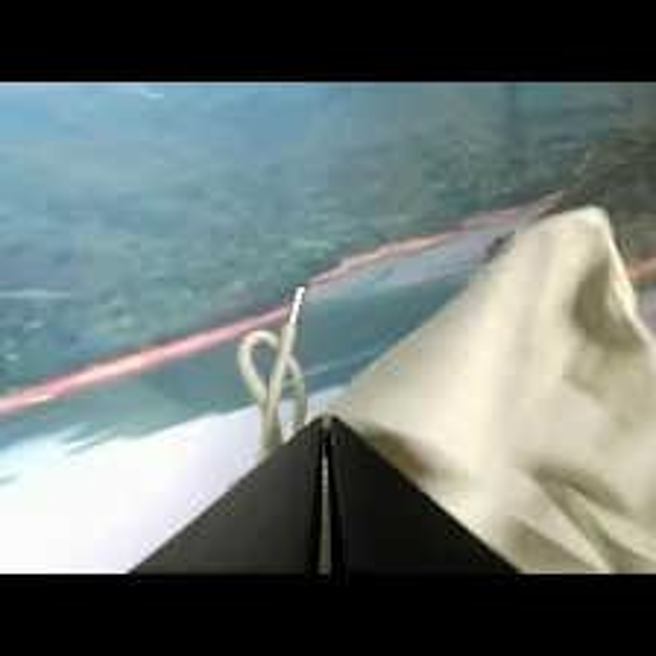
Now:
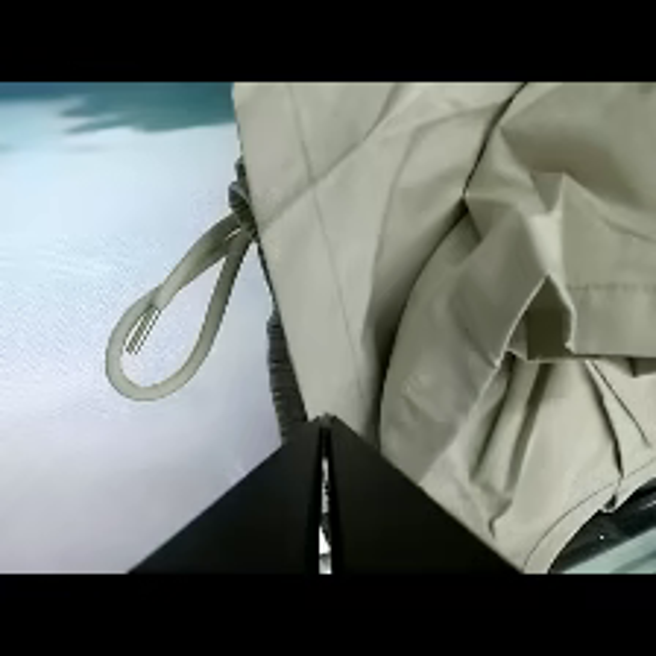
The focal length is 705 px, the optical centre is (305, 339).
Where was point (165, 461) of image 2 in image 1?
out of view
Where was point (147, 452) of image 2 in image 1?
out of view
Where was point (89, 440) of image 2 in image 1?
out of view
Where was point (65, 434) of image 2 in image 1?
out of view
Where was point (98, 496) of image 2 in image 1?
out of view
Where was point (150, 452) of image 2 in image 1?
out of view
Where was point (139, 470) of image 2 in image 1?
out of view
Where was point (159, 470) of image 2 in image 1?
out of view
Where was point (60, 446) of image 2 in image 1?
out of view
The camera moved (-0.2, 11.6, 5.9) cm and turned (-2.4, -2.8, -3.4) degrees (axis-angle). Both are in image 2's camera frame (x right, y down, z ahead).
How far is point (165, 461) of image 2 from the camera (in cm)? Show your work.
Same point in image 1: out of view, so can't triangulate
Depth ≈ 28.6 cm
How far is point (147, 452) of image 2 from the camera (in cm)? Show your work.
Same point in image 1: out of view, so can't triangulate
Depth ≈ 28.2 cm
